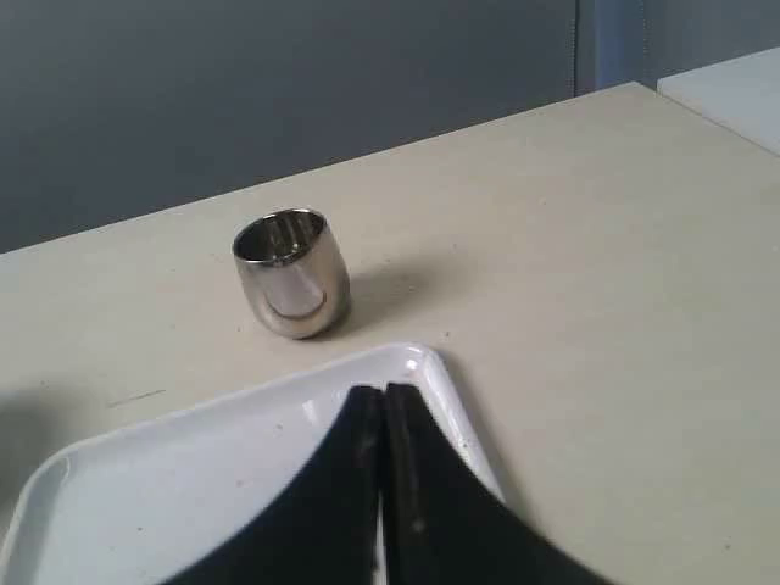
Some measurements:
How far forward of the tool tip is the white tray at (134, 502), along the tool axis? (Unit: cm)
17cm
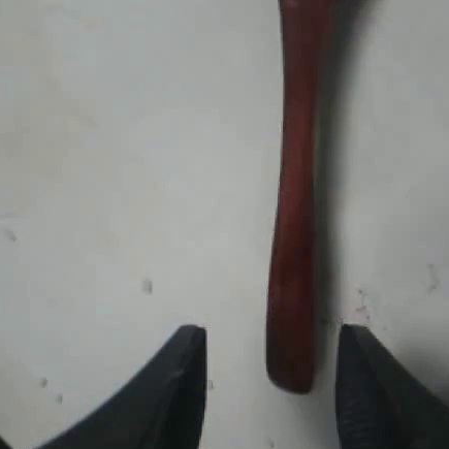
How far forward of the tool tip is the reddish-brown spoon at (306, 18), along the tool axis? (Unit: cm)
2cm
